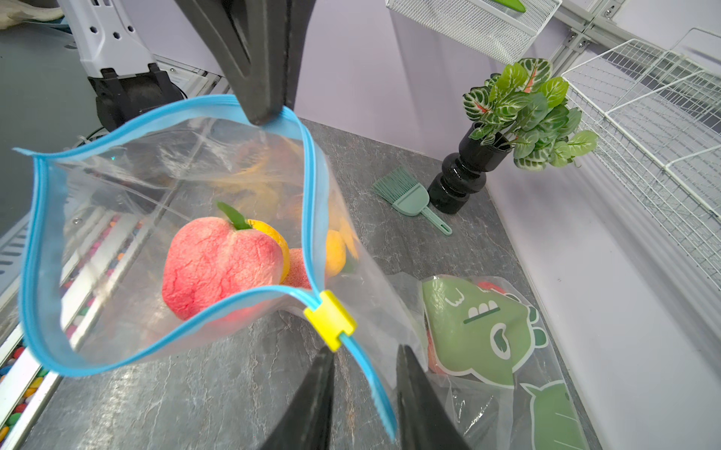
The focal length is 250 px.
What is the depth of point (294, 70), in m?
0.087
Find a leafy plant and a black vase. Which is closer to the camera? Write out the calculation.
Leafy plant: pixel (516, 107), depth ≈ 38.9 cm
Black vase: pixel (459, 180), depth ≈ 54.4 cm
Comparison: 38.9 < 54.4
Answer: leafy plant
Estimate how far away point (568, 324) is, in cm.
49.4
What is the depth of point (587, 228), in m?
0.503
